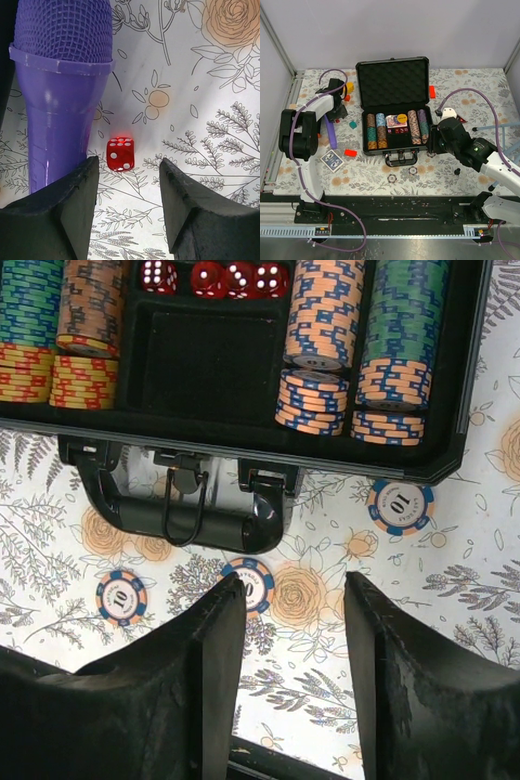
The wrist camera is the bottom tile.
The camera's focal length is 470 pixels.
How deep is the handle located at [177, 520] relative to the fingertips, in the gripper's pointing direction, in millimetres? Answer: 113 millimetres in the pointing direction.
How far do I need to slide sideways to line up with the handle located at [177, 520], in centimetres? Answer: Just about 7.5 centimetres left.
